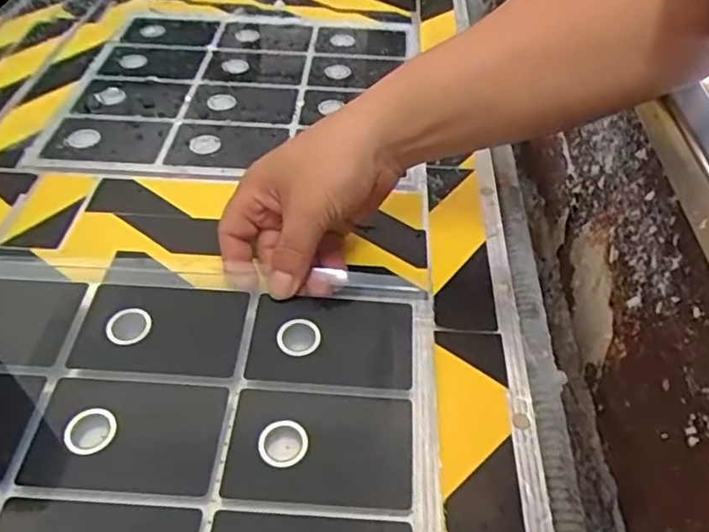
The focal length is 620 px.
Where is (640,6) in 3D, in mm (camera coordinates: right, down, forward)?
(151, -138, 325)

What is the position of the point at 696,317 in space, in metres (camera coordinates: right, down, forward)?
(0.196, 0.030, 0.354)

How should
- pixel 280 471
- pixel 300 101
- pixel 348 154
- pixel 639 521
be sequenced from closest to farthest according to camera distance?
pixel 280 471 → pixel 348 154 → pixel 639 521 → pixel 300 101

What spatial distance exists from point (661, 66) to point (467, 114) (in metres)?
0.107

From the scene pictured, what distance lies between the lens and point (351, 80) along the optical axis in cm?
58.6

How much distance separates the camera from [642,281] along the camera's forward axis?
16.66 inches

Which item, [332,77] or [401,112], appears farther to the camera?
[332,77]

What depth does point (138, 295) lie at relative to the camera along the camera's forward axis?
0.380 metres

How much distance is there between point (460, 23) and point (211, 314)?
1.594 feet

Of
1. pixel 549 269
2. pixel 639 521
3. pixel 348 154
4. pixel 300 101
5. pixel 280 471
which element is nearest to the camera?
pixel 280 471

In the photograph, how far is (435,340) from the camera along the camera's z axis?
0.377 metres

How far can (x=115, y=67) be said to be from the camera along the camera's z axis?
59.4cm

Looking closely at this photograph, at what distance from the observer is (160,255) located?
0.418m

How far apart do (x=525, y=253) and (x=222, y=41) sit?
1.280 feet

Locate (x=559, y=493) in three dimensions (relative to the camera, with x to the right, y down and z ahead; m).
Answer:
(0.109, 0.121, 0.332)

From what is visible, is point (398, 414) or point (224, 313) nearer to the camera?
point (398, 414)

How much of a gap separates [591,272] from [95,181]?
1.319ft

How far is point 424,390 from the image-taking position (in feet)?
1.145

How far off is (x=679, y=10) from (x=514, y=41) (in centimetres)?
8.5

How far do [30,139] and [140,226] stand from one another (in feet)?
0.479

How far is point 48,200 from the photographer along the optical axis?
461mm

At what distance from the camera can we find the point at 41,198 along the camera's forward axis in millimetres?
462

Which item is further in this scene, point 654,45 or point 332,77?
point 332,77
